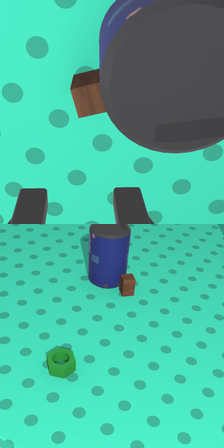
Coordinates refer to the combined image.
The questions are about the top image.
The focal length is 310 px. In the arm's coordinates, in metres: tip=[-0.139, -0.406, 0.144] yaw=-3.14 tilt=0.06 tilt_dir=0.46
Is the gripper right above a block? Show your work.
Block: pixel (87, 93)
Where the gripper would land: (88, 93)
Error right in the picture ≈ -0.001 m
Error up in the picture ≈ 0.000 m
Picture right, in the arm's axes = (cos(yaw), sin(yaw)) = (cos(-3.14), sin(-3.14)) = (-1.000, -0.002)
Picture up, in the arm's axes = (-sin(yaw), cos(yaw)) = (0.002, -1.000)
Move = error right * picture right + error up * picture up = -0.001 * (-1.000, -0.002) + 0.000 * (0.002, -1.000) = (0.001, 0.000) m
New position = tip + move = (-0.139, -0.406) + (0.001, 0.000) = (-0.138, -0.406) m
Length of the move = sqrt(0.001^2 + 0.000^2) = 0.001 m
Lined up (within 0.02 m)? 0.001 < 0.02, so yes
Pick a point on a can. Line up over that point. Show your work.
Can: pixel (180, 68)
Where the gripper would land: (88, 93)
Error right in the picture ≈ 0.041 m
Error up in the picture ≈ 0.040 m
Picture right, in the arm's axes = (cos(yaw), sin(yaw)) = (cos(-3.14), sin(-3.14)) = (-1.000, -0.002)
Picture up, in the arm's axes = (-sin(yaw), cos(yaw)) = (0.002, -1.000)
Move = error right * picture right + error up * picture up = 0.041 * (-1.000, -0.002) + 0.040 * (0.002, -1.000) = (-0.041, -0.040) m
New position = tip + move = (-0.139, -0.406) + (-0.041, -0.040) = (-0.180, -0.446) m
Length of the move = sqrt((-0.041)^2 + (-0.040)^2) = 0.057 m
Lined up already (within 0.02 m)? 0.057 >= 0.02, so no
